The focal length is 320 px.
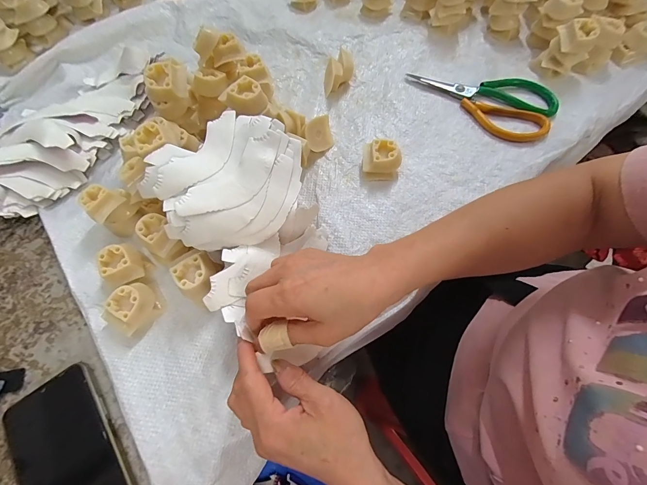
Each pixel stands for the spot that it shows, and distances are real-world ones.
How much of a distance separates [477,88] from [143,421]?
544mm

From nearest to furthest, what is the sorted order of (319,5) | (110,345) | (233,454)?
(233,454)
(110,345)
(319,5)

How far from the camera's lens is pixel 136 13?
1.621ft

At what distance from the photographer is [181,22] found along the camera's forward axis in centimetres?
51.3

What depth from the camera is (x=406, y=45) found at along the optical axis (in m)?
0.482

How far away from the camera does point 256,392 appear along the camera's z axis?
8.78 inches

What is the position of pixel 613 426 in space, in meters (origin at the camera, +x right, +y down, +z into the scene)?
(0.164, 0.103, 0.178)

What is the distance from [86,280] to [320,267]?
0.901 ft

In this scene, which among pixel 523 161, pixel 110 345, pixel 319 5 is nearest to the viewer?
pixel 110 345

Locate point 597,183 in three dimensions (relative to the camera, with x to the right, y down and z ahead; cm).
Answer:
(20.9, -4.5, 24.1)

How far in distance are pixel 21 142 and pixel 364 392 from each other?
933mm

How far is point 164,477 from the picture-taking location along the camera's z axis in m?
0.263

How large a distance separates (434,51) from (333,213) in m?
0.321

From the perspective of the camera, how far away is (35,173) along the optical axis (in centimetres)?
37.5

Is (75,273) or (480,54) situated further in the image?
(480,54)

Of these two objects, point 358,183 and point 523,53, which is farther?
point 523,53

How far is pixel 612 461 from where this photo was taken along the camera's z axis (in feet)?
0.555

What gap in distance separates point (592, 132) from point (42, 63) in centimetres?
77.2

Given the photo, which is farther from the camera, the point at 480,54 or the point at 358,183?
the point at 480,54

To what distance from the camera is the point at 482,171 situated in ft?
1.260

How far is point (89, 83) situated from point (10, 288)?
294 millimetres

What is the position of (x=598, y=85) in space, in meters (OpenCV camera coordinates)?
(0.379, -0.216, 0.436)

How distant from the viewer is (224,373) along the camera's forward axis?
0.292m
